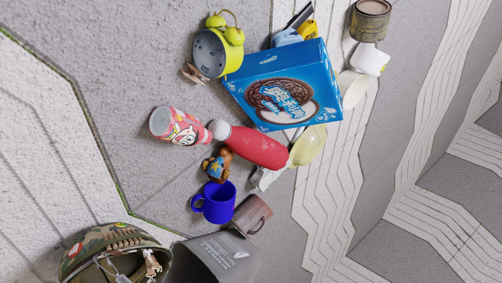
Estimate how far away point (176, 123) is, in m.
0.66
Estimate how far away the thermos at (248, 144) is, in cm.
83.8
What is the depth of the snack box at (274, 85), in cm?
74.7
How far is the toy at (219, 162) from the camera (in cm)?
85.8
